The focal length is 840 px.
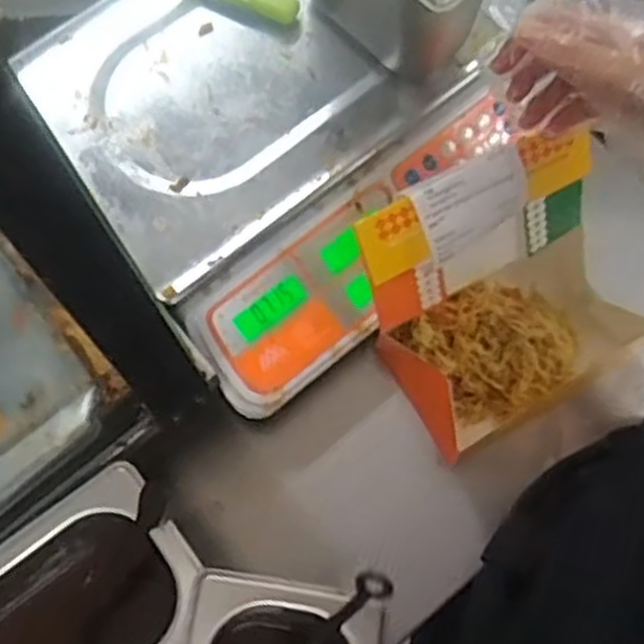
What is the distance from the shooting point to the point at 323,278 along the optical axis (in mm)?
610

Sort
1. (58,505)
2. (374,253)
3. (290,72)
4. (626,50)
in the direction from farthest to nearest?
(290,72) → (374,253) → (58,505) → (626,50)

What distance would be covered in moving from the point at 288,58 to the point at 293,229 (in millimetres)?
136

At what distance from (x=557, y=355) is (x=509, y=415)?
0.188 ft

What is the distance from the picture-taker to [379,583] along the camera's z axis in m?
0.45

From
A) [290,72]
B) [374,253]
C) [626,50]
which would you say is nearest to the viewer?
[626,50]

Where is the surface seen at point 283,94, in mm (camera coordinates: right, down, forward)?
(-28, -166, 610)

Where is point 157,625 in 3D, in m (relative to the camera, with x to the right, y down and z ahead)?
(-0.105, 0.194, 0.546)

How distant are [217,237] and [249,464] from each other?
0.19 meters

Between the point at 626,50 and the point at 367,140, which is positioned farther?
the point at 367,140

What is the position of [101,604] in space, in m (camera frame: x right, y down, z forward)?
(-0.140, 0.179, 0.541)

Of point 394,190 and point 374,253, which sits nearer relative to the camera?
point 374,253

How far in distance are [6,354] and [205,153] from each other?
0.19 metres

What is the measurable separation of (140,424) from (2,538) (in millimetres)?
99

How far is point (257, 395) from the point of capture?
1.966 ft

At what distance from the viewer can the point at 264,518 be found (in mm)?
654

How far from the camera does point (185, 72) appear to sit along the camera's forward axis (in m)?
0.62

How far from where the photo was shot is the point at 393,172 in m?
0.62

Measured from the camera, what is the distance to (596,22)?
0.46 m

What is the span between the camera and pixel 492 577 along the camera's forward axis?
55.0cm

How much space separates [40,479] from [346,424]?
0.839 feet

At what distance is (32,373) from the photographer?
0.55 m

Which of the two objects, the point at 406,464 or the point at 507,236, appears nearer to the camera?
the point at 507,236
